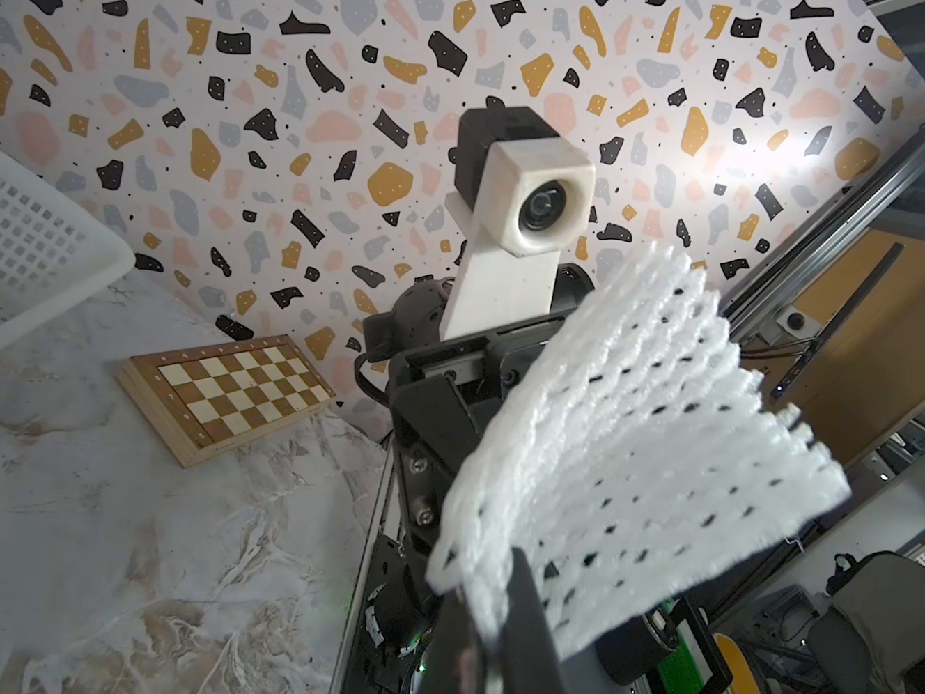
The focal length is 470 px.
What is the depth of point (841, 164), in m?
0.713
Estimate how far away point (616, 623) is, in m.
0.105
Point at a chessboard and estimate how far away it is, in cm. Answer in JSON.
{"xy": [217, 396], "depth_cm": 52.4}
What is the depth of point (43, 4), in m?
0.570
